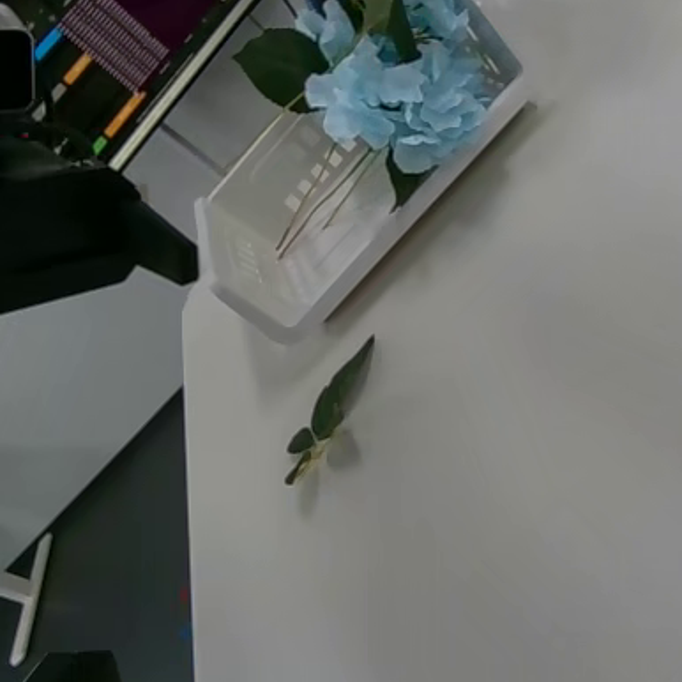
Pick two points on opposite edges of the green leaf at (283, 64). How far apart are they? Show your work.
Real span ≈ 7.0 cm
Edges: (264, 94), (303, 36)
Span in pixels = sqrt((303 - 264)^2 + (94 - 36)^2) = 70 px
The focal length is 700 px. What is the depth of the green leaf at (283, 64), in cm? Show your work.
Distance from the camera = focal length * real span / span in pixels = 700 * 7.0 / 70 = 70.0 cm
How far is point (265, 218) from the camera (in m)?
0.86
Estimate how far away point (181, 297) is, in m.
2.69
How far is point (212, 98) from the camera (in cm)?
226.8
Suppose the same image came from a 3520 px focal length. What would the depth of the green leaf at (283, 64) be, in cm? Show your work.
Distance from the camera = focal length * real span / span in pixels = 3520 * 7.0 / 70 = 352.0 cm
